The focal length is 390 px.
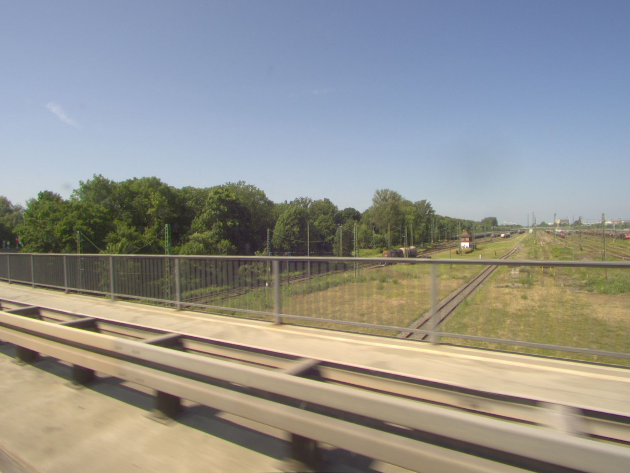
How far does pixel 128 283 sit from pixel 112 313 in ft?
4.09

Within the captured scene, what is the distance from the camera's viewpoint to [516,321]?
4146 centimetres

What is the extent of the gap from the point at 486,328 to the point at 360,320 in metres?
12.7

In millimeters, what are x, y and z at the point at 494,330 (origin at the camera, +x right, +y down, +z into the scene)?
(17296, 8744, 37534)

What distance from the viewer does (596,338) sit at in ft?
114

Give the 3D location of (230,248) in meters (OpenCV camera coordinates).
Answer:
(-17.34, 2.49, 79.13)

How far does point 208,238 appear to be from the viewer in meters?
74.6

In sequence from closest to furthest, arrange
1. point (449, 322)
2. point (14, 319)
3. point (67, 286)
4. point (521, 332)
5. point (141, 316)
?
point (14, 319) → point (141, 316) → point (67, 286) → point (521, 332) → point (449, 322)

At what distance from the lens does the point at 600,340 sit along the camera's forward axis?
112ft

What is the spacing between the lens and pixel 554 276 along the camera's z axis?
7812 centimetres

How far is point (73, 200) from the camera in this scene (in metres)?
74.0

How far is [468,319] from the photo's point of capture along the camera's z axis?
1670 inches

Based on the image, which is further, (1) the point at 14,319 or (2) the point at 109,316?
(2) the point at 109,316

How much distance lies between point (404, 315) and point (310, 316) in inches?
440

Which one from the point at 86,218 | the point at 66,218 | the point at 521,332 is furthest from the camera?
the point at 86,218

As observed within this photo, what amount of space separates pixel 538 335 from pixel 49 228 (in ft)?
232

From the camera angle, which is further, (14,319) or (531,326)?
(531,326)

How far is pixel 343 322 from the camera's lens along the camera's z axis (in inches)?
1680

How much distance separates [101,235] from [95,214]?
161 inches

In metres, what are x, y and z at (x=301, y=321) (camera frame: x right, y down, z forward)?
(-1.60, 9.20, 43.13)

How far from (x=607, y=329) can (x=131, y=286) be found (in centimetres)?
4443

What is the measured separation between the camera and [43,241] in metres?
62.2

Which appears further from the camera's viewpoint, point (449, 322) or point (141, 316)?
point (449, 322)
